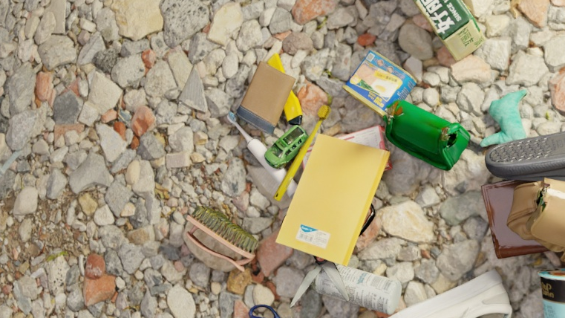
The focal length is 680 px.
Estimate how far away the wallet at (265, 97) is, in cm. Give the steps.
Opposite edges: (279, 70), (252, 126)
Real span parallel to the image plane: about 11.3 cm
Span in the image = sqrt((279 - 252)^2 + (126 - 70)^2) = 62 px
Depth = focal length * real span / span in the image = 680 * 11.3 / 62 = 123.9 cm
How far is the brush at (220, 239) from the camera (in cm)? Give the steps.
Opposite edges: (186, 217), (248, 263)
Real span parallel to the image plane: about 14.2 cm
Span in the image = sqrt((248 - 186)^2 + (263 - 217)^2) = 77 px
Depth = focal length * real span / span in the image = 680 * 14.2 / 77 = 125.4 cm
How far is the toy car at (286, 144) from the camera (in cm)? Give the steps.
Opposite edges: (305, 130), (269, 165)
Real span parallel to the image plane: about 9.0 cm
Span in the image = sqrt((305 - 269)^2 + (165 - 130)^2) = 50 px
Depth = focal length * real span / span in the image = 680 * 9.0 / 50 = 122.4 cm
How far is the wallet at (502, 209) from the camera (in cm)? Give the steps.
Opposite edges: (505, 180), (522, 255)
Real span parallel to the image plane: about 12.0 cm
Span in the image = sqrt((522 - 505)^2 + (255 - 180)^2) = 77 px
Depth = focal length * real span / span in the image = 680 * 12.0 / 77 = 106.0 cm
